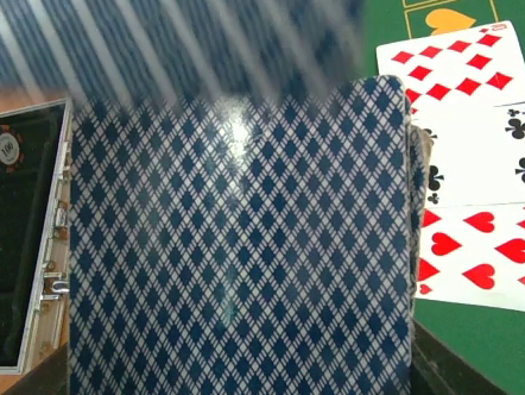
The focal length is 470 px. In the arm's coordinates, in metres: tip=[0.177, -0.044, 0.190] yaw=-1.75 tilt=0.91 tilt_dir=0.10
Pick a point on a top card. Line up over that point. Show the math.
Top card: pixel (470, 67)
Where the gripper would land: (251, 333)
Error right in the picture ≈ 0.084 m
Error up in the picture ≈ 0.169 m
Picture right, in the arm's axes = (cos(yaw), sin(yaw)) = (cos(-1.75), sin(-1.75)) = (-0.178, -0.984)
Picture up, in the arm's axes = (-sin(yaw), cos(yaw)) = (0.984, -0.178)
Move = error right × picture right + error up × picture up = 0.084 × (-0.178, -0.984) + 0.169 × (0.984, -0.178) = (0.151, -0.113) m
Target = tip + move = (0.177, -0.044) + (0.151, -0.113) = (0.328, -0.157) m
Length of the move = √(0.151² + (-0.113)²) = 0.189 m
Lined up before moving (within 0.02 m)? 0.189 ≥ 0.02, so no
